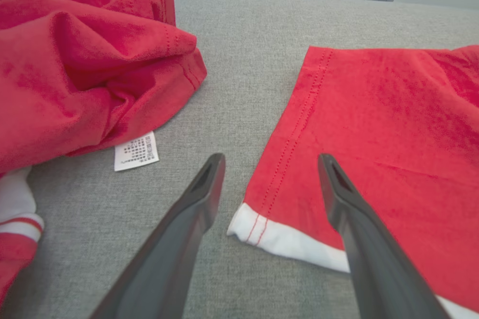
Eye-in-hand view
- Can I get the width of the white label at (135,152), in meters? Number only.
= 0.026
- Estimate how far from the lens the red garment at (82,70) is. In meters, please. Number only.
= 0.127
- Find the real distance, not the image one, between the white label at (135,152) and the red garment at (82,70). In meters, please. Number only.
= 0.055
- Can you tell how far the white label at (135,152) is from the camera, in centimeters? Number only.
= 15.1
